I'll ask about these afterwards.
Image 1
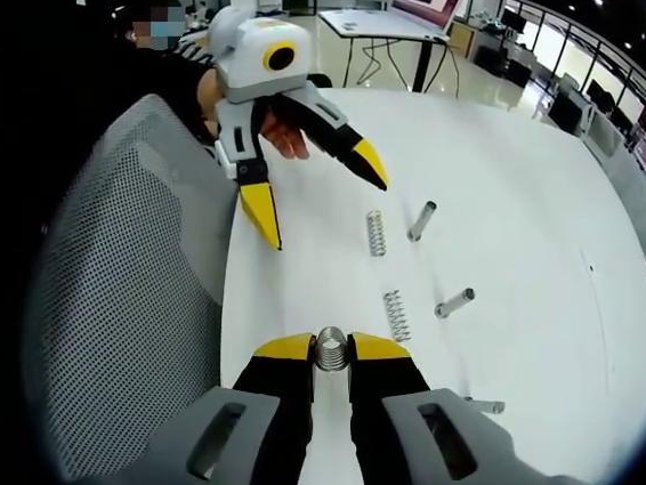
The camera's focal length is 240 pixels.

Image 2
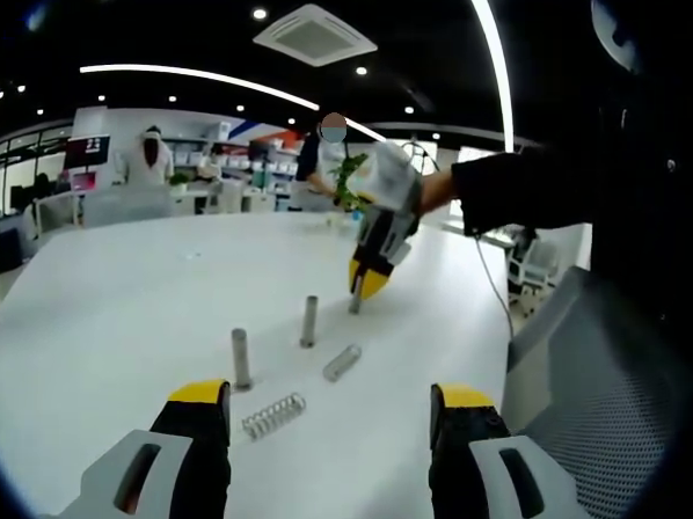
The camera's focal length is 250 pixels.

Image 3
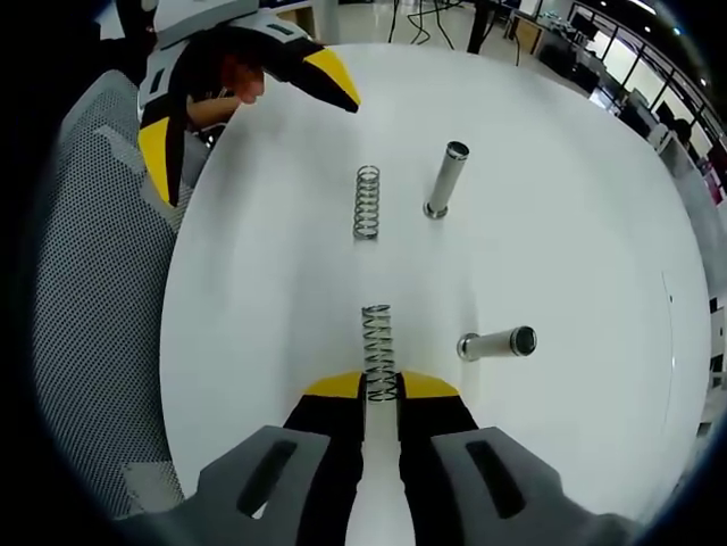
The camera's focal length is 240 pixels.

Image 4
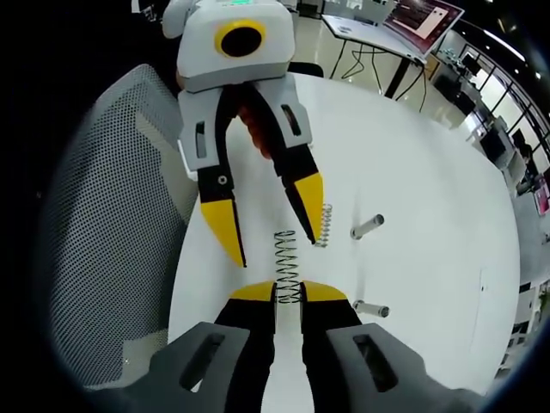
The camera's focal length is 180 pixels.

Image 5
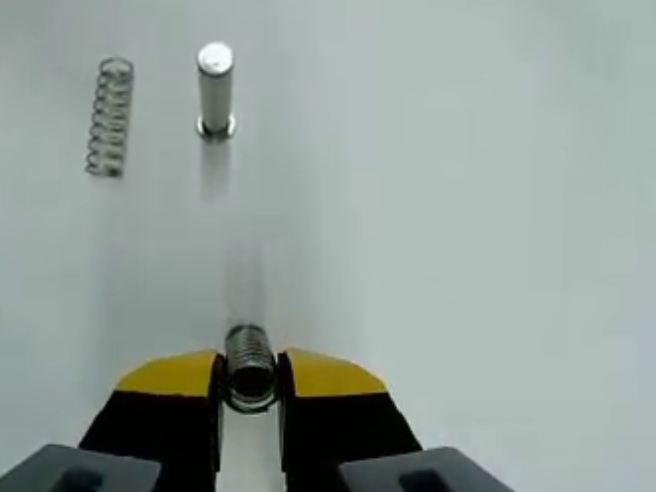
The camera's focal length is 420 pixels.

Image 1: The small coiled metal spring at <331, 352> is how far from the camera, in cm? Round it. 11
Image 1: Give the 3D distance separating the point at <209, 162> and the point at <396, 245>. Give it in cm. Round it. 25
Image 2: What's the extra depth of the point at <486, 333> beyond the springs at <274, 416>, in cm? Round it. 19
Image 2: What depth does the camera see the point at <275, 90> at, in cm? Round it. 346
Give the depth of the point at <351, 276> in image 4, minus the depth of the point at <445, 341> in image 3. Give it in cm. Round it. 7
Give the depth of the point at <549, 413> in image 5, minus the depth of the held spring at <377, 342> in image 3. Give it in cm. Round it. 7
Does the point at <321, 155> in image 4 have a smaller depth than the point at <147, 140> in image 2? yes
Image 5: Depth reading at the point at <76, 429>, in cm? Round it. 14
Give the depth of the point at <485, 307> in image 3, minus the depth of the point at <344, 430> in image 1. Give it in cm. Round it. -3
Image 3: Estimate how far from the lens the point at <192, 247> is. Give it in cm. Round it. 15
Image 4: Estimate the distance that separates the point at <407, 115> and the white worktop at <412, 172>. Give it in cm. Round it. 21
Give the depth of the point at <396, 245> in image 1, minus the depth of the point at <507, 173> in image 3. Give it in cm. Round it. 9
